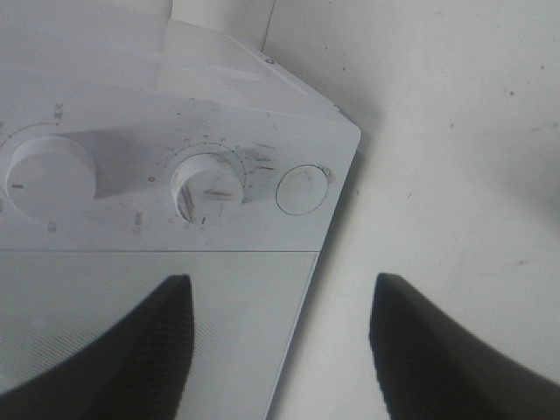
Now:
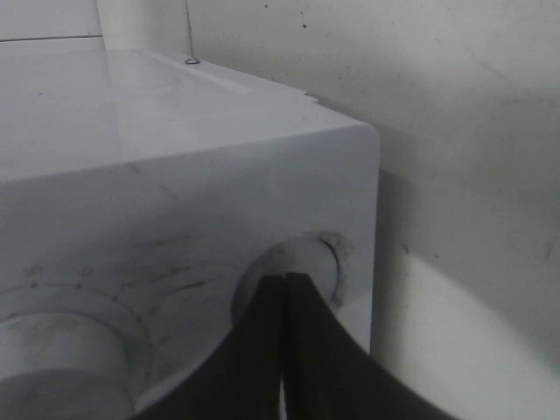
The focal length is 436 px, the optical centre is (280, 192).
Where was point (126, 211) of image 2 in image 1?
[258, 129]
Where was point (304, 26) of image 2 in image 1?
[343, 69]
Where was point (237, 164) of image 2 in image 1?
[302, 125]
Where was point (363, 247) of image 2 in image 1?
[339, 181]
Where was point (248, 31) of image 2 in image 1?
[308, 56]
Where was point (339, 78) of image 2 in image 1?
[353, 103]
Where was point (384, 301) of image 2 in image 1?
[339, 219]
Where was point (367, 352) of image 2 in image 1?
[324, 234]
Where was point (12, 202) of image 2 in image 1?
[227, 112]
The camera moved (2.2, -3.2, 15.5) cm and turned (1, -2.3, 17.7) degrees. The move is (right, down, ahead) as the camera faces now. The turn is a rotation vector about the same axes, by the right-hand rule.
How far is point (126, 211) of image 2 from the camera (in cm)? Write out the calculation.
Same point in image 1: (258, 129)
Lens distortion: small
With the camera's turn undone = (258, 129) rotated by (-1, 2.3, -17.7) degrees = (258, 144)
Shift in x = 258 - 126 = 132 px
Pixels from centre = 258 - 280 = -22 px
Depth = (focal length × move right - pixels from centre × move ahead) / shift = (436 × 2.2 - (-22) × 15.5) / 132 = (959.2 - (-341)) / 132 = 1300.2 / 132 = 9.8 cm
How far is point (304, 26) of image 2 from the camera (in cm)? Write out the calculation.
Same point in image 1: (343, 69)
Lens distortion: small
With the camera's turn undone = (343, 69) rotated by (-1, 2.3, -17.7) degrees = (321, 61)
Shift in y = 61 - 26 = 35 px
Pixels from centre = 61 - 192 = -131 px
Depth = (focal length × move down - pixels from centre × move ahead) / shift = (436 × (-3.2) - (-131) × 15.5) / 35 = (-1395.2 - (-2030.5)) / 35 = 635.3 / 35 = 18.2 cm
